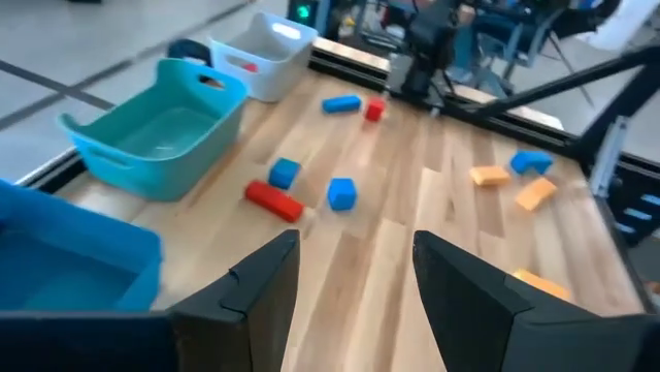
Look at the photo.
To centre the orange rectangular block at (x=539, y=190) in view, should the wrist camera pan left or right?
Right.
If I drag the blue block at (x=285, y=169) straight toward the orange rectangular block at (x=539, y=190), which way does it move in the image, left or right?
Right.
